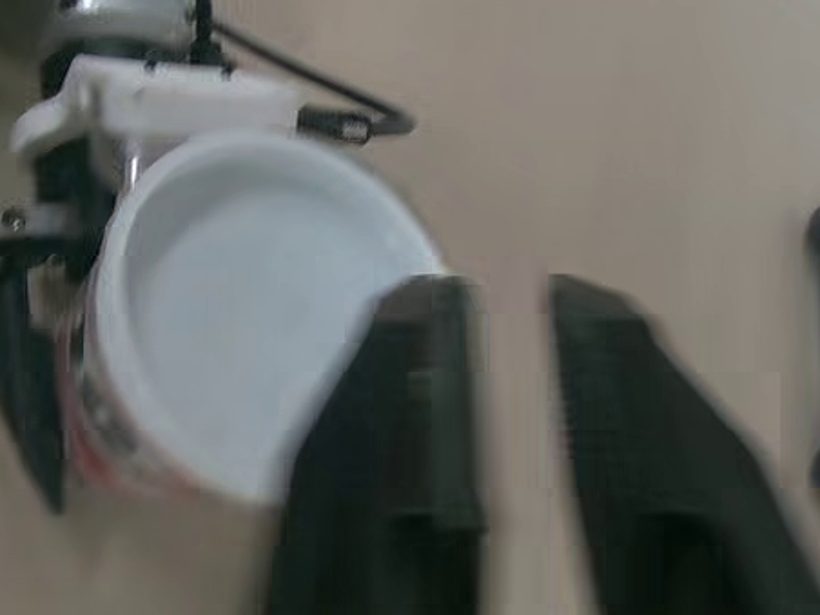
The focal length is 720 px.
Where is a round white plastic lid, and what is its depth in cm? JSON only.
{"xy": [253, 253], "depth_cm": 13.5}
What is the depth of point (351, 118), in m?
0.218
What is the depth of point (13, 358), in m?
0.202
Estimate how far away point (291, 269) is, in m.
0.138
